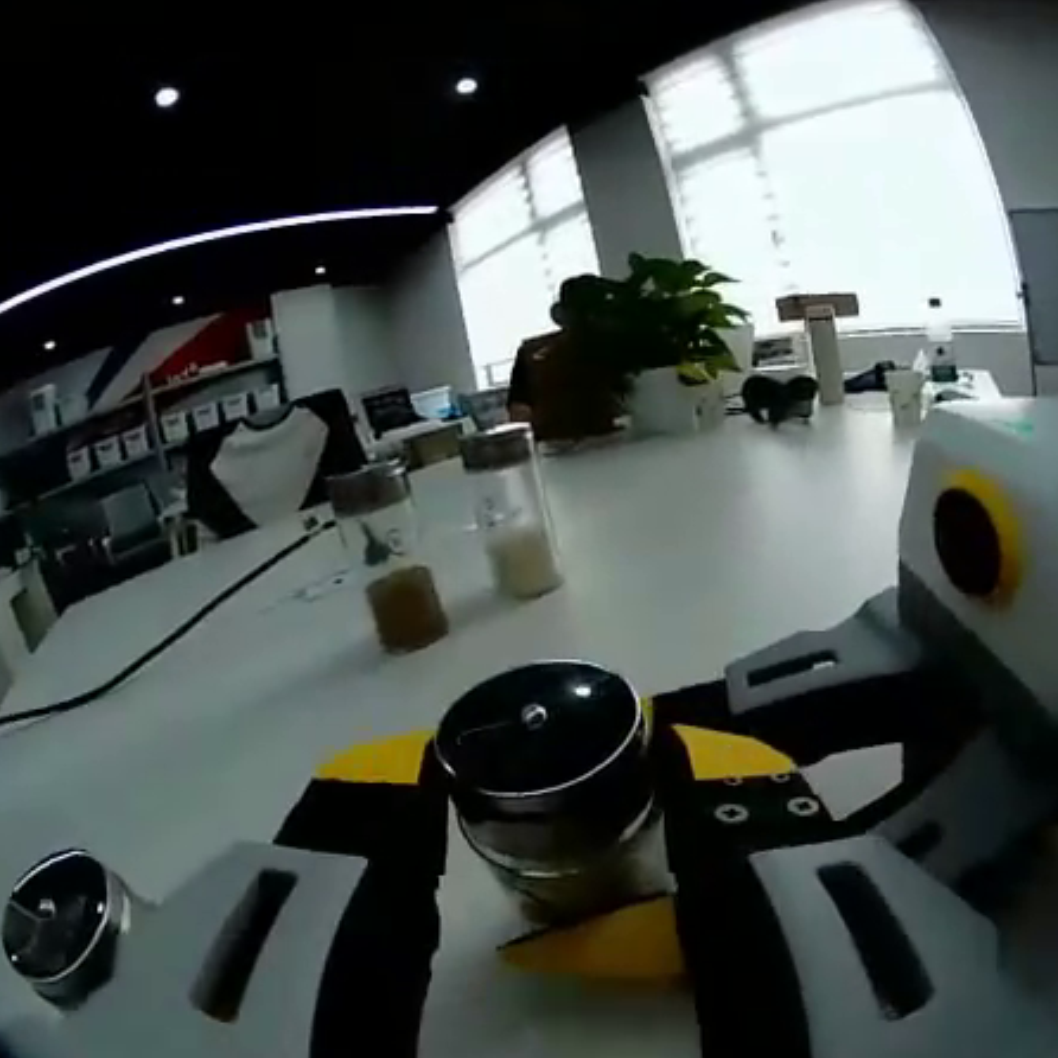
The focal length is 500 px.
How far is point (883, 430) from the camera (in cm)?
65.8
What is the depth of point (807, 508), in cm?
42.1
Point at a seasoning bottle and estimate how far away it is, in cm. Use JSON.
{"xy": [371, 499], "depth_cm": 29.1}
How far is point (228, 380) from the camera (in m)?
4.010
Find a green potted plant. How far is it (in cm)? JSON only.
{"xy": [651, 328], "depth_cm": 89.4}
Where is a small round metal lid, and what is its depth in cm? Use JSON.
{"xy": [499, 447], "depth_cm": 33.6}
